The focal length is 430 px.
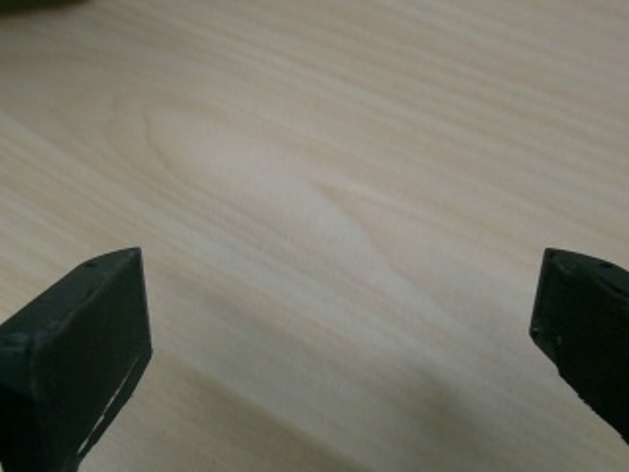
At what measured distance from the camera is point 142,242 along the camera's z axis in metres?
0.13

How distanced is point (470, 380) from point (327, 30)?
0.15 metres

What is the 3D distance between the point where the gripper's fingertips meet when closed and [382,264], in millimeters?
27

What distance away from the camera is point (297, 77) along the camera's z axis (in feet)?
0.55

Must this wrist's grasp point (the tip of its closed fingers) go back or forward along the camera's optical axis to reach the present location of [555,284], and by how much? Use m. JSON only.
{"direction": "back", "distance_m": 0.029}

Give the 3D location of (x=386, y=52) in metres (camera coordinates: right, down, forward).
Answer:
(0.030, -0.077, 0.180)

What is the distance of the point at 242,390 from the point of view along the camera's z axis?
0.376ft

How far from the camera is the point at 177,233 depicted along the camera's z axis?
0.13 meters

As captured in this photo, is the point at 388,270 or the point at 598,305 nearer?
the point at 598,305

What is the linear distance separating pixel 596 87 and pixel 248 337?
6.86 inches

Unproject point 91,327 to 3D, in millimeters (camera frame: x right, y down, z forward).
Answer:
(-35, 14, 66)

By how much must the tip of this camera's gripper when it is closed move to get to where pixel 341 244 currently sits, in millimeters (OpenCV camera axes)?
(3, -4, 24)

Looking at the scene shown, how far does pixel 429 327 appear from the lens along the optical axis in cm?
12.7

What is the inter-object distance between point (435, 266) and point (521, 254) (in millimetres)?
30

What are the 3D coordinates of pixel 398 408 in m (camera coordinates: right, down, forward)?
(0.023, 0.047, 0.116)

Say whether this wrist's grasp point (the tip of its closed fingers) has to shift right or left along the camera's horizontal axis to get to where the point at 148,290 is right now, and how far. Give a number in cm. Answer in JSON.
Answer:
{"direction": "left", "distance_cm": 5.4}

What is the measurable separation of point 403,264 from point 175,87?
108 mm

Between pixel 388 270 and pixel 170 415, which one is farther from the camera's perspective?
pixel 388 270

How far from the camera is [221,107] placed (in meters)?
0.16

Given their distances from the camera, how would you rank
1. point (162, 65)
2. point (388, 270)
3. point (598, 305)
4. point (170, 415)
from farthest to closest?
1. point (162, 65)
2. point (388, 270)
3. point (170, 415)
4. point (598, 305)

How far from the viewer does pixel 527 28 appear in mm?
195

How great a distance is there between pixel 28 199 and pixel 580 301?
0.15 m

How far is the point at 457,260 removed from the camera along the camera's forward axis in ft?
0.45

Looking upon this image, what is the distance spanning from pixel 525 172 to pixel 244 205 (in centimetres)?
10.2

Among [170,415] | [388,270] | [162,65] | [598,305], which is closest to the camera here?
[598,305]

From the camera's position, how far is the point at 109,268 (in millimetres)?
74
